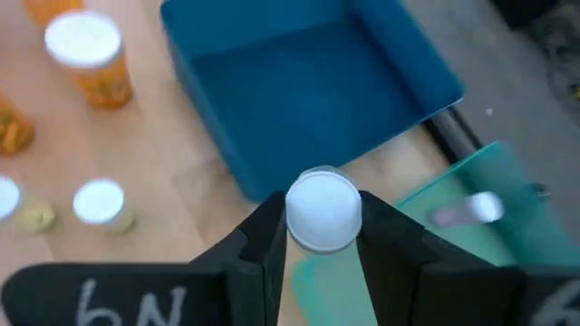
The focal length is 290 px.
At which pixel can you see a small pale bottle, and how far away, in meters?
(323, 210), 0.096 meters

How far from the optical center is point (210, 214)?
24.9 centimetres

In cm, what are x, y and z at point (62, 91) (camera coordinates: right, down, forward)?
(-19.2, -6.1, 24.7)

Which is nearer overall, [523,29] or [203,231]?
[203,231]

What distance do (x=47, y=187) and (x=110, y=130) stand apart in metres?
0.062

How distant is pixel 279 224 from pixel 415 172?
0.965ft

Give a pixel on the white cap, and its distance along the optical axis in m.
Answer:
[323,185], 0.099 m

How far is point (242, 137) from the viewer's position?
0.285 m

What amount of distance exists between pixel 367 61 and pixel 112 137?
30.1 centimetres

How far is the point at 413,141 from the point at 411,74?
0.259ft

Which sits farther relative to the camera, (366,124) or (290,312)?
(366,124)

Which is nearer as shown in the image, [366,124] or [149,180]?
[149,180]

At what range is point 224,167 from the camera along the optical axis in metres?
0.268

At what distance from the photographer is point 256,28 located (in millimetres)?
313

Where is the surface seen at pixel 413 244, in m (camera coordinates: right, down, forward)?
(0.030, 0.019, 0.071)

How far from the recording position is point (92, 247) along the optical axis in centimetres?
21.4

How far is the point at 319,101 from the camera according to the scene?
330mm

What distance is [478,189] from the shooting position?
13.18 inches

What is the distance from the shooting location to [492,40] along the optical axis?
5.264ft
